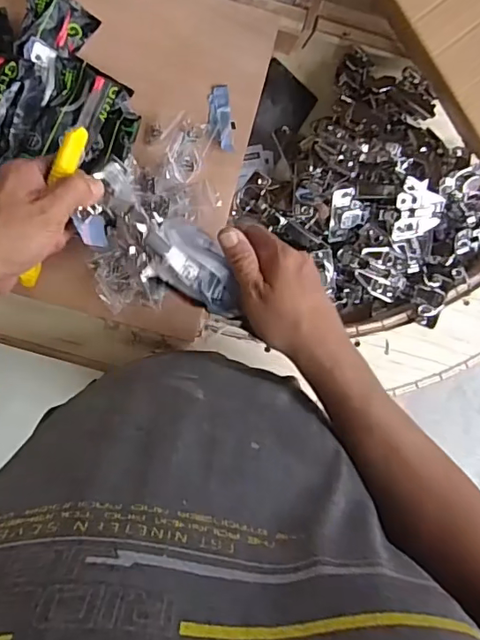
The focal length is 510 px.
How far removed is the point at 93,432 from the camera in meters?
0.316

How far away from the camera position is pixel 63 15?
1.588ft

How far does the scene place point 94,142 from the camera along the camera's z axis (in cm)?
48.9

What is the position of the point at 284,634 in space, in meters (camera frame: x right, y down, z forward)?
(0.014, 0.123, 0.220)

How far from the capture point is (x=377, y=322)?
619mm

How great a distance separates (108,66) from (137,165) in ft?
0.375

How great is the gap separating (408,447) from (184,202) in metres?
0.299

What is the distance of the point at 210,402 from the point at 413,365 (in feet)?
1.039

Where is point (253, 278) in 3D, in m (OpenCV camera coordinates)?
(0.007, -0.038, 0.445)

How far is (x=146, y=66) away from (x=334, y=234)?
0.284m

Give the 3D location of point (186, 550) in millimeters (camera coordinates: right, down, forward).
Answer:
(-27, 104, 241)

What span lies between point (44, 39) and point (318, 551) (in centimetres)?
51.2

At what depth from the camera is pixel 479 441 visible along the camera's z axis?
161.3 cm

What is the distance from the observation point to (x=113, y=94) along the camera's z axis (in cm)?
49.3

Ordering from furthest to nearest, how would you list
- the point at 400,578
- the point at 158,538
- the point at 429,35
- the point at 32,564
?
the point at 429,35
the point at 400,578
the point at 158,538
the point at 32,564

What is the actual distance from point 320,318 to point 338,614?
249mm

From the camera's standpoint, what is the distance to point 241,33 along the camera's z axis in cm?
55.5

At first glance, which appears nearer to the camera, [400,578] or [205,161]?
[400,578]

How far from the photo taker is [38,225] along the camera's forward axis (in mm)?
355

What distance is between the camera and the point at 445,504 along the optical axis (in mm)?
408

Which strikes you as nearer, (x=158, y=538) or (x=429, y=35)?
(x=158, y=538)

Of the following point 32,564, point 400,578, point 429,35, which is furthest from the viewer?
point 429,35
